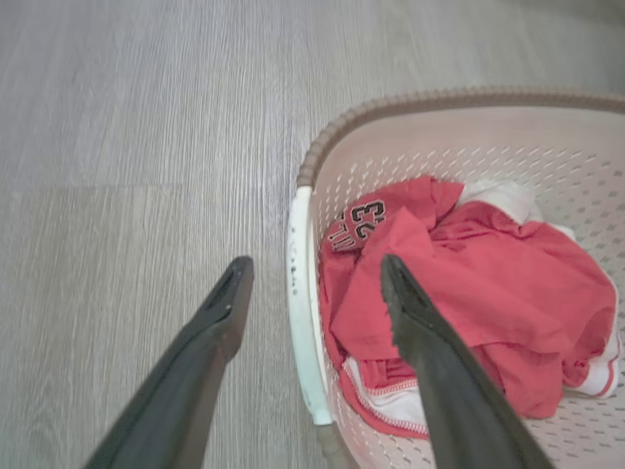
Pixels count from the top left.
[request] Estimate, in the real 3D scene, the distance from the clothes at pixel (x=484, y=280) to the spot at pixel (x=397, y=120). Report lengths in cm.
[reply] 13.4 cm
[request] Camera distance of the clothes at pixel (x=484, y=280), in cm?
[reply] 23.1 cm
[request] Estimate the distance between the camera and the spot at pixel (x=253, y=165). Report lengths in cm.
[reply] 34.9 cm
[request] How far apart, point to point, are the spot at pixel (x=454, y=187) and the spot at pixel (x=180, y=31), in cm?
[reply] 38.6 cm
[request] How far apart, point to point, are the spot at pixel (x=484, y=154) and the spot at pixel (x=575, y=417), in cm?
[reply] 21.3 cm
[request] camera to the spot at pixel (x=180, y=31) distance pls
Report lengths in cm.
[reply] 39.6 cm
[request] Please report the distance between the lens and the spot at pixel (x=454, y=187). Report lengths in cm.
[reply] 27.2 cm
